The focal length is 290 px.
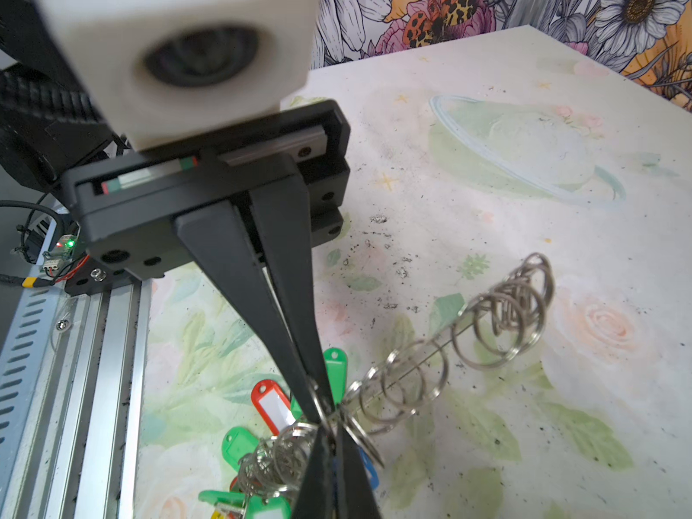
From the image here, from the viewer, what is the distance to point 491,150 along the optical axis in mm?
391

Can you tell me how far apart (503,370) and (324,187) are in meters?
0.198

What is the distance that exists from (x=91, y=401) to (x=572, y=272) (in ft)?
1.436

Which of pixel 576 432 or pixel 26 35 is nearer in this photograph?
pixel 26 35

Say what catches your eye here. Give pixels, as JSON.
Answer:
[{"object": "keys", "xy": [369, 467]}]

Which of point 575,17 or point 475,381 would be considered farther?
point 575,17

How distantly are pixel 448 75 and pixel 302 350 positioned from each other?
55.2 cm

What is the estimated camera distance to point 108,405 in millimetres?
222

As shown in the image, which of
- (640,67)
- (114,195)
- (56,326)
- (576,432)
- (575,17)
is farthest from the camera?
(575,17)

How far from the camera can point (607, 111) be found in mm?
434

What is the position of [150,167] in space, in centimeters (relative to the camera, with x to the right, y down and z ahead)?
(-6.6, -2.9, 9.7)

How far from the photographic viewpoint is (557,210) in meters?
0.328

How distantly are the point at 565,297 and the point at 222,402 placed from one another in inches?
12.00

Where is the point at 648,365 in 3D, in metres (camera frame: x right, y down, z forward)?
(0.233, 0.077, 0.232)

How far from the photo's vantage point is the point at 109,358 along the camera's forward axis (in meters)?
0.244

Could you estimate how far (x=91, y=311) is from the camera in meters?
0.269

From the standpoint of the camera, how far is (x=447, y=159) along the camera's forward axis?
1.256 feet

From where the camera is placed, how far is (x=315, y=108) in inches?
4.63
